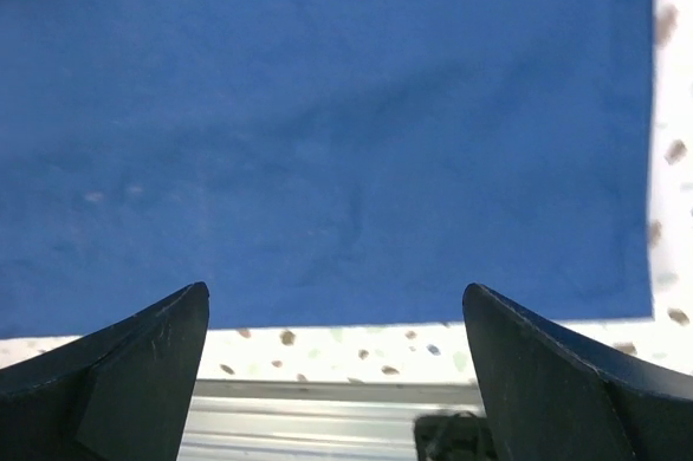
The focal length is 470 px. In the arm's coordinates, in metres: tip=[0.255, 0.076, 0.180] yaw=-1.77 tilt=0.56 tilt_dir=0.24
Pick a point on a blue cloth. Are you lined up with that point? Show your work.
Blue cloth: pixel (338, 134)
Going straight down, the gripper lands at: (403, 171)
Error right in the picture ≈ -0.042 m
Error up in the picture ≈ 0.022 m
Picture right, in the arm's axes = (cos(yaw), sin(yaw)) = (cos(-1.77), sin(-1.77)) = (-0.198, -0.980)
Picture up, in the arm's axes = (-sin(yaw), cos(yaw)) = (0.980, -0.198)
Move = error right × picture right + error up × picture up = -0.042 × (-0.198, -0.980) + 0.022 × (0.980, -0.198) = (0.030, 0.037) m
Target = tip + move = (0.255, 0.076) + (0.030, 0.037) = (0.285, 0.113) m
Length of the move = √(0.030² + 0.037²) = 0.048 m
Lined up (within 0.02 m)? 0.048 ≥ 0.02, so no
